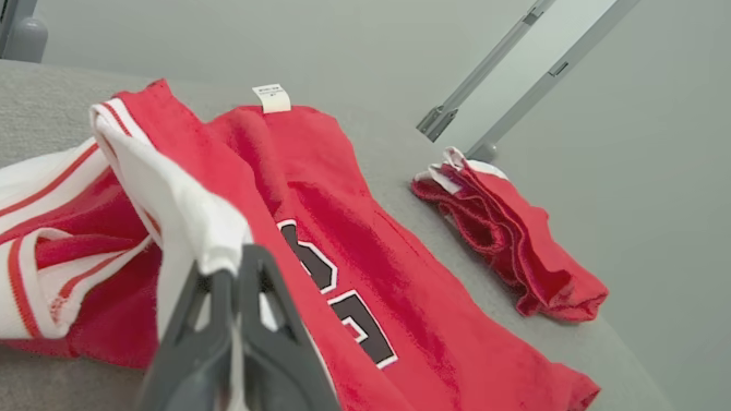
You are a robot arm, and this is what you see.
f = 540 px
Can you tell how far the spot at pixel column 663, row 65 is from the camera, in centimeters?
106.1 centimeters.
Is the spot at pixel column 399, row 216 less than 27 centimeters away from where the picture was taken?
No.
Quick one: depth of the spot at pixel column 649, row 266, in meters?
1.063 meters.
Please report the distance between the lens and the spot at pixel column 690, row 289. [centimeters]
103.2 centimeters.
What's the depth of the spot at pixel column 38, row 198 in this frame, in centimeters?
19.5 centimeters.
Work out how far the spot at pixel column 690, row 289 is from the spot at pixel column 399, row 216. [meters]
0.798 meters.
